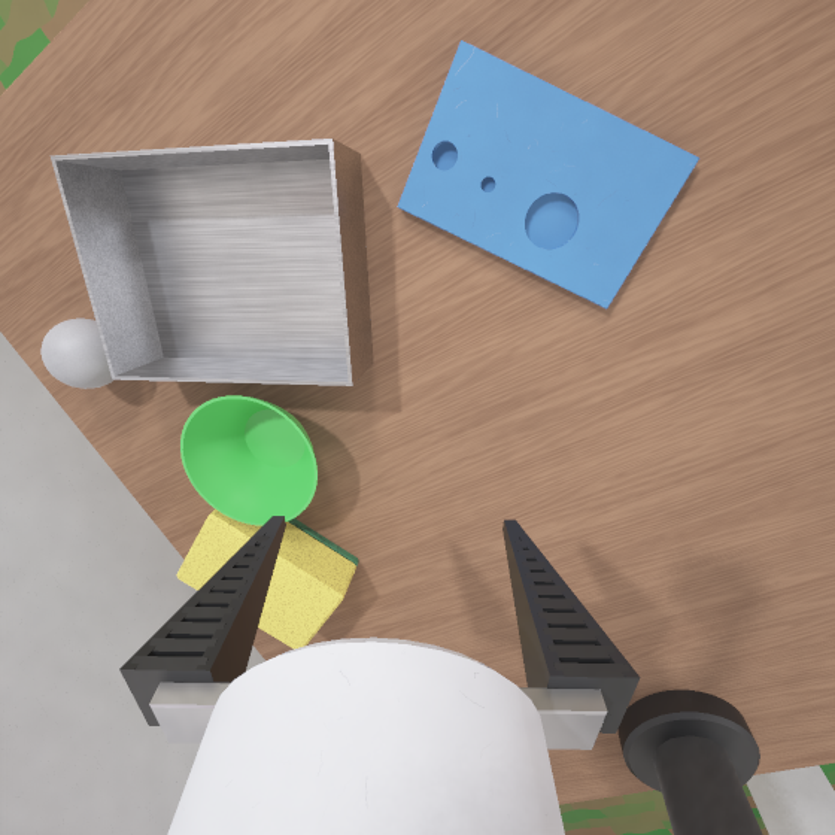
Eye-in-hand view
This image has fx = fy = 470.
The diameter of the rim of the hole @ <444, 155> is 13 millimetres.
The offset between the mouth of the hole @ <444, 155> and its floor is 6 millimetres.
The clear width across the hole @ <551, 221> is 26 millimetres.
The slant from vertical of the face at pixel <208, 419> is 27 degrees.
